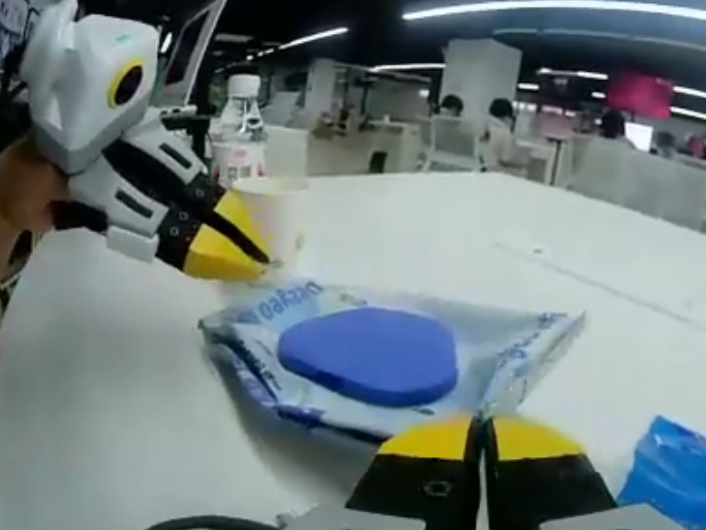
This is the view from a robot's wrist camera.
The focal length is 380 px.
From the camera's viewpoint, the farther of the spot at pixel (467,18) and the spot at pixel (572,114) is the spot at pixel (467,18).
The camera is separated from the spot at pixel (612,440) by 0.16 m.
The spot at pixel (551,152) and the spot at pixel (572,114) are 0.50 m apart.
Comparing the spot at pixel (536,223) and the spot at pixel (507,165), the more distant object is the spot at pixel (507,165).
